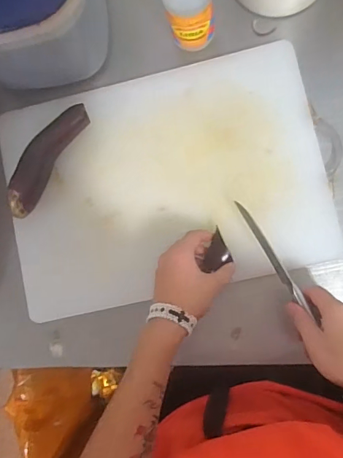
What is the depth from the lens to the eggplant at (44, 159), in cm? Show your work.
Opposite edges: (82, 103), (11, 212)
Actual size parallel to the image plane ≈ 18.2 cm
Size in pixels = √((82 − 11)² + (212 − 103)²) = 130 px
Focal length ≈ 410 px
Depth = focal length × actual size ÷ size in pixels = 410 × 18.2 ÷ 130 = 57.4 cm
